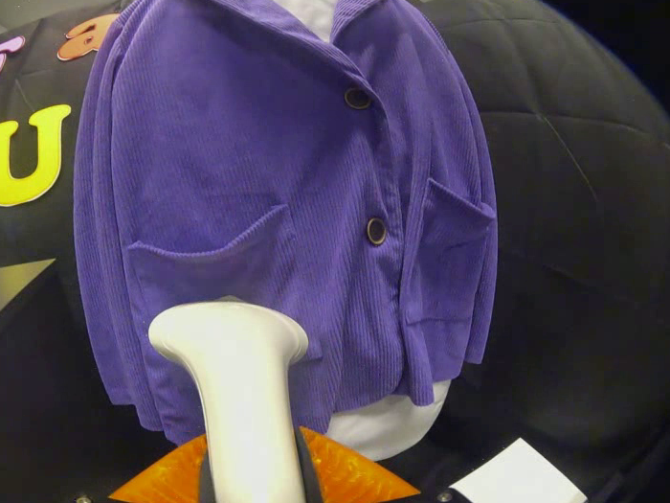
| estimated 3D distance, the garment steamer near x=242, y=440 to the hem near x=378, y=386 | 7.6 inches |
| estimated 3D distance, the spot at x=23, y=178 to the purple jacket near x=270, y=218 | 32.4 inches |
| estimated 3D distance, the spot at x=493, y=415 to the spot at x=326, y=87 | 32.7 inches |
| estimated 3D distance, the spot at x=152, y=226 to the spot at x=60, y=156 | 28.2 inches |
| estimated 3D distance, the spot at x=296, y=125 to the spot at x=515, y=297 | 25.4 inches |
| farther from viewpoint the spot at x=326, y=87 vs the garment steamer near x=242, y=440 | the spot at x=326, y=87 |
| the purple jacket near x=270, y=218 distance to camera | 8.7 inches |
